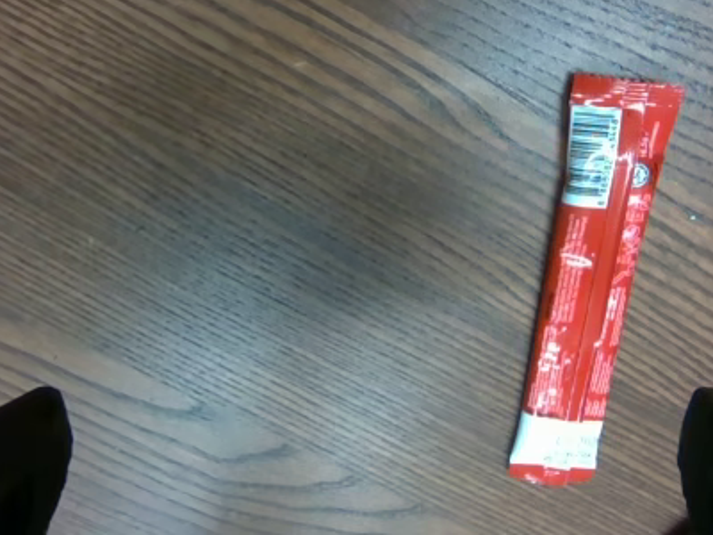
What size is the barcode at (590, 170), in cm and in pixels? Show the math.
Actual size ≈ 3.3 cm
Edge pixels: (588, 207), (596, 108)
Apparent size = √((596 - 588)² + (207 - 108)²) = 99 px
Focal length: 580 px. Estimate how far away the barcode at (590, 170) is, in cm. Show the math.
Depth = focal length · actual size / apparent size = 580 · 3.3 / 99 = 19.3 cm
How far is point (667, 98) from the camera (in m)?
0.19
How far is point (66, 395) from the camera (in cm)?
23.6
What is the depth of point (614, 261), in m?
0.20
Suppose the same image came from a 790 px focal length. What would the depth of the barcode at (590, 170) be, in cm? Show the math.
Depth = focal length · actual size / apparent size = 790 · 3.3 / 99 = 26.3 cm
